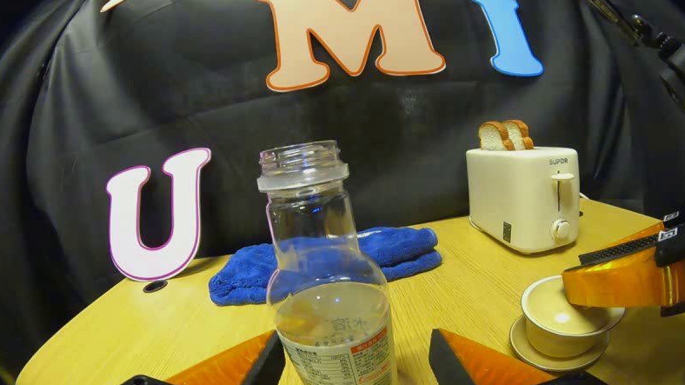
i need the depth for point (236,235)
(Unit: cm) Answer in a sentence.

The distance between the lens and point (236,235) is 55.1cm.

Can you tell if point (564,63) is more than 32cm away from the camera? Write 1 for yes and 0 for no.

1

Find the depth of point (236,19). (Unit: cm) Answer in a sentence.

In this image, the depth of point (236,19) is roughly 42.6cm.

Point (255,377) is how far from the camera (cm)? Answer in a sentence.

The camera is separated from point (255,377) by 8.7cm.

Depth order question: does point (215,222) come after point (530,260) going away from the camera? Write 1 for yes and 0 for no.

1

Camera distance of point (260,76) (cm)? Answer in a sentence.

Relative to the camera, point (260,76) sits at a depth of 46.3cm.

